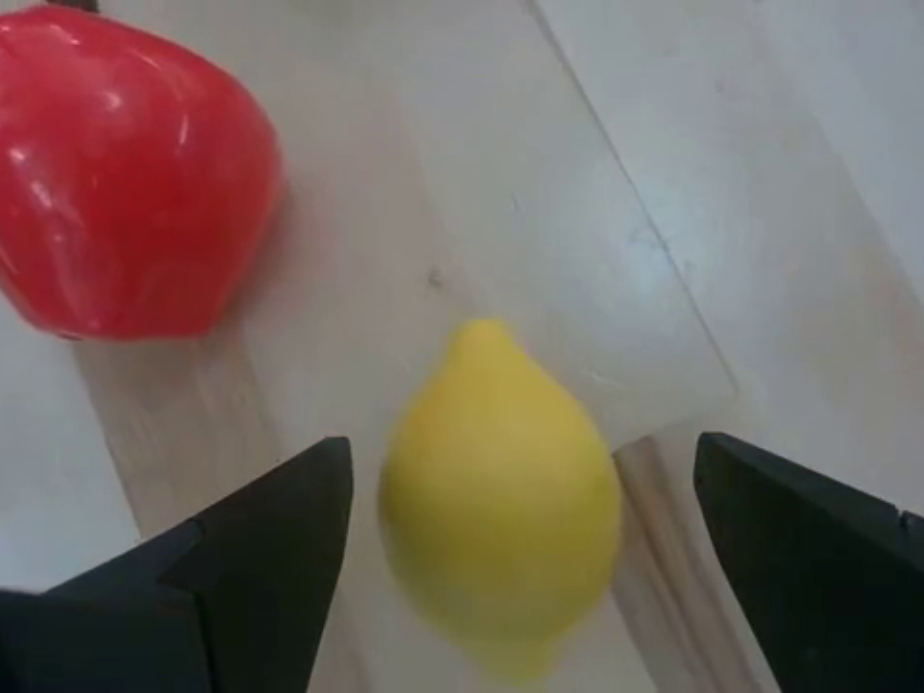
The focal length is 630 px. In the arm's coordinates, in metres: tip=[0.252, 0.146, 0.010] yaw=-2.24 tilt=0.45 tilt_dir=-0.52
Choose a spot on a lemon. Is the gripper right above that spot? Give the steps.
Lemon: pixel (501, 503)
Going straight down, the gripper lands at: (526, 456)
Gap right in the picture: about -0.004 m
Gap up in the picture: about -0.006 m
Picture right, in the arm's axes = (cos(yaw), sin(yaw)) = (cos(-2.24), sin(-2.24)) = (-0.620, -0.784)
Picture up, in the arm's axes = (-sin(yaw), cos(yaw)) = (0.784, -0.620)
Move = gap right * picture right + gap up * picture up = -0.004 * (-0.620, -0.784) + (-0.006) * (0.784, -0.620) = (-0.002, 0.007) m
Target = tip + move = (0.252, 0.146) + (-0.002, 0.007) = (0.250, 0.153) m
Length of the move = sqrt((-0.002)^2 + 0.007^2) = 0.007 m
Lined up (within 0.02 m)? 0.007 < 0.02, so yes
